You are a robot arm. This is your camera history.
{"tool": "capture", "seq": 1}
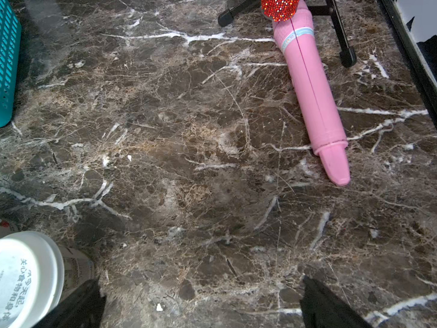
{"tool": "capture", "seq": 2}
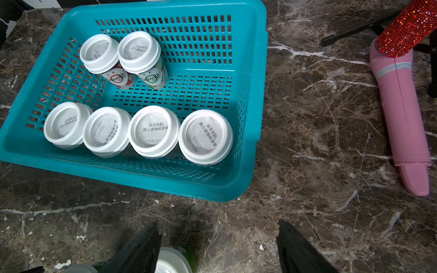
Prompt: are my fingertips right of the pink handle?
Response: No

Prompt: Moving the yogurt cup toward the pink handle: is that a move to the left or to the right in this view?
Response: Right

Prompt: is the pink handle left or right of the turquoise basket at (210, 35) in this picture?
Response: Right

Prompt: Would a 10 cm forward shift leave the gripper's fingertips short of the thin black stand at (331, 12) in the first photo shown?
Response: Yes

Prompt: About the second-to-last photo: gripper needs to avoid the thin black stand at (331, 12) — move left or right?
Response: Left

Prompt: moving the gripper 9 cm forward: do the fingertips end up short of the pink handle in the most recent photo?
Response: Yes

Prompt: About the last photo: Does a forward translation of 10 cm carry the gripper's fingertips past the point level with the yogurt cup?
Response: No

